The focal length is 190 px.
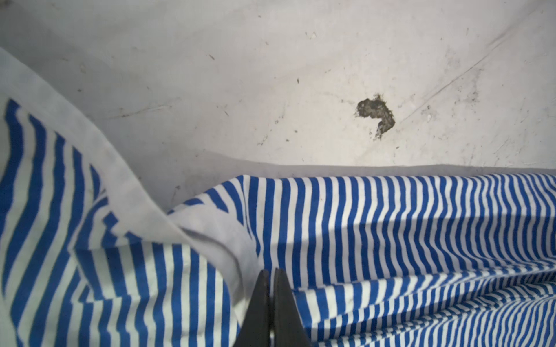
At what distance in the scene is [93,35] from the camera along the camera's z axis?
0.093m

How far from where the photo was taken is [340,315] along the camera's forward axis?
0.135m

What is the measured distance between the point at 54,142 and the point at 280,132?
0.113 m

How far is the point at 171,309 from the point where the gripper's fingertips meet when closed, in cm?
6.1

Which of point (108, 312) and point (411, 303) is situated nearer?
point (108, 312)

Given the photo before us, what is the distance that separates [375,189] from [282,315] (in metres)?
0.099

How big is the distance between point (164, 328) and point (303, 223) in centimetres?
9.6

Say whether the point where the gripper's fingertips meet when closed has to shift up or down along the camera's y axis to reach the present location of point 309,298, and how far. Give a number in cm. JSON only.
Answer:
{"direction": "down", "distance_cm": 2.3}

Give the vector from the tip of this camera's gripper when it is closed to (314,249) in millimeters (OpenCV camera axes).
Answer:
(28, -2, 36)

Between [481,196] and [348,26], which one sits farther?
[481,196]

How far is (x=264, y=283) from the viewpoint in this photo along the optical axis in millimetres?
82

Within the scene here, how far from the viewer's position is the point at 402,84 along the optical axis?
135 mm

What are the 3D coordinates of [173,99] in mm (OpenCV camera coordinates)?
(-54, -36, 104)

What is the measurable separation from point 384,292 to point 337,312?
0.036 metres

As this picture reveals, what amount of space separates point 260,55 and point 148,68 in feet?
0.195

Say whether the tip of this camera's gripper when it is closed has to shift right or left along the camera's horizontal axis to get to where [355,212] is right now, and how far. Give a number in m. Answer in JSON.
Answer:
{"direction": "right", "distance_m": 0.056}

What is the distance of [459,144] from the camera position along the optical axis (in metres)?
0.154

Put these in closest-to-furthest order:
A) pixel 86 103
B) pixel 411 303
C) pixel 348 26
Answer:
1. pixel 86 103
2. pixel 348 26
3. pixel 411 303

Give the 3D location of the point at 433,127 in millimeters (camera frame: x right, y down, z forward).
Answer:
(120, -30, 146)

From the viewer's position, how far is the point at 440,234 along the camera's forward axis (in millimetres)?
153

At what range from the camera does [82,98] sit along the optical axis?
9.5 centimetres

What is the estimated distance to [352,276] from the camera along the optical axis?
0.438ft

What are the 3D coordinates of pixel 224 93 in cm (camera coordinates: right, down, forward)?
(-2.7, -4.1, 11.0)

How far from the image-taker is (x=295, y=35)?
114 millimetres

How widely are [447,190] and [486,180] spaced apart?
3.8cm

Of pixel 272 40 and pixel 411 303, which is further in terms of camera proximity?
pixel 411 303

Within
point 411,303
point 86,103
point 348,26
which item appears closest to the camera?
point 86,103
